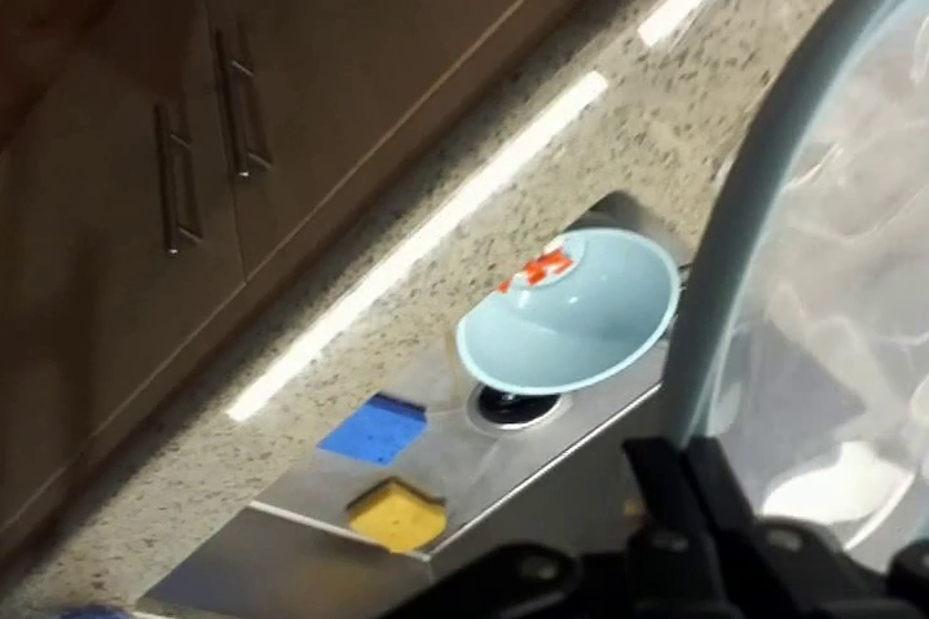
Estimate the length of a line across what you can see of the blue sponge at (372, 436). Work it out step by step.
Actual size ~ 8.6 cm
Endpoints: (349, 459), (410, 401)
Size in pixels = sqrt((410 - 349)**2 + (459 - 401)**2) = 84 px
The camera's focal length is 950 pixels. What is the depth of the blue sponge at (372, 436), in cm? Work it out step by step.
Depth = focal length * actual size / size in pixels = 950 * 8.6 / 84 = 97.3 cm
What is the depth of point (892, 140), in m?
0.18
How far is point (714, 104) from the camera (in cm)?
53.5
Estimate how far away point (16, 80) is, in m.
1.28
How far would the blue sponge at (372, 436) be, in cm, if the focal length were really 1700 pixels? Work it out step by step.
Depth = focal length * actual size / size in pixels = 1700 * 8.6 / 84 = 174.0 cm
